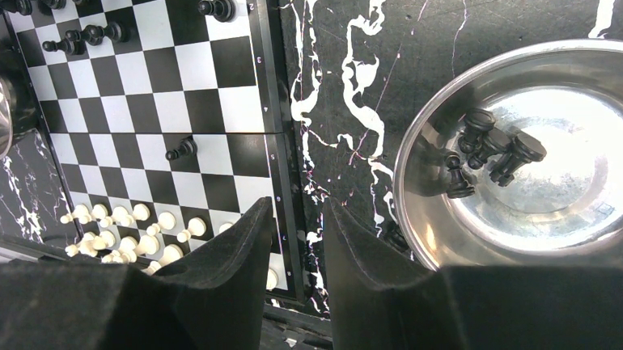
Relative to the black pawn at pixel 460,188, is steering to the left a move toward or away from it?

away from

After a vertical flip of this frame, where would the chessboard at pixel 175,83 appear: left or right?

left

To get the black pawn out of the picture by the shortest sideways route, do I slide it right or left?

right

If a hand at the photo's centre reaches for the chessboard at pixel 175,83, does it go right or left?

left

